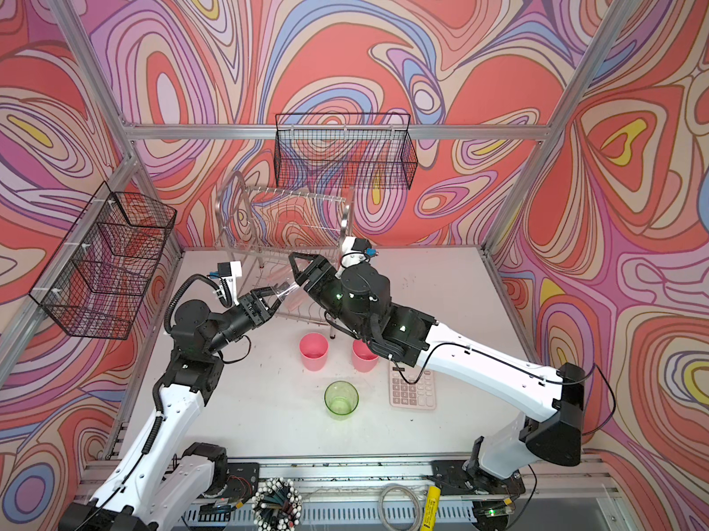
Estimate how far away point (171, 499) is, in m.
0.511
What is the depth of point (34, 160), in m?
0.646
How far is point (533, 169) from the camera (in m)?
1.012
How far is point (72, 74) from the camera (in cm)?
75.3
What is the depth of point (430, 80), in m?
0.862
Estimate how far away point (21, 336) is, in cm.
57.9
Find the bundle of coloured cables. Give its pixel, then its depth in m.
(277, 498), 0.602 m
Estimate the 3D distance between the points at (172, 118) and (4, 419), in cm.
78.9
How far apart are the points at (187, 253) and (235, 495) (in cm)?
83.8
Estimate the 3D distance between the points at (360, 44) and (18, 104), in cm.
73.6
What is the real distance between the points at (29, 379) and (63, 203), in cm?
37.1
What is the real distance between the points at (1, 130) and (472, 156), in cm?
114.5
